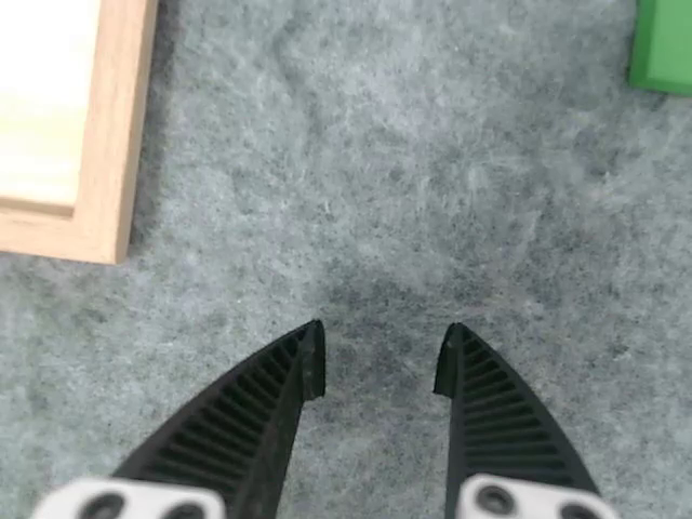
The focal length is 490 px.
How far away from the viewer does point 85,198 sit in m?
0.121

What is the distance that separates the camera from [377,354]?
0.140 metres

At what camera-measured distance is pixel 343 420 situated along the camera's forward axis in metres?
0.141

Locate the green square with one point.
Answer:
[661, 44]

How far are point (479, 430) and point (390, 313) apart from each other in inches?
1.98

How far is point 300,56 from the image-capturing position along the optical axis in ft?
0.437

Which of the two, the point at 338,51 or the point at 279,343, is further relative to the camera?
the point at 338,51

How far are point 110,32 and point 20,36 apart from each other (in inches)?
0.99

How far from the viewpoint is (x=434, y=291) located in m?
0.141

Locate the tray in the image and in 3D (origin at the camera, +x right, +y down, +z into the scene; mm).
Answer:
(108, 140), at (-57, -28, 120)

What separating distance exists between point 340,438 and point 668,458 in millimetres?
103

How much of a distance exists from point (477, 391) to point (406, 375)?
3.9cm

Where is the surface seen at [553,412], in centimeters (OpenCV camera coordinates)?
(6.4, 4.7, 14.8)

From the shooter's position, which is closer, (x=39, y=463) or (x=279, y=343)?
(x=279, y=343)

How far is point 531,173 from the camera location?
5.54 inches

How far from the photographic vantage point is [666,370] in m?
0.150

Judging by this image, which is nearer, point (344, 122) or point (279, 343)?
point (279, 343)

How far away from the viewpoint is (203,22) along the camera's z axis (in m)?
0.130

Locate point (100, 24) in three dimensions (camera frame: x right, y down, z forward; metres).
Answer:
(-0.057, -0.055, 0.118)
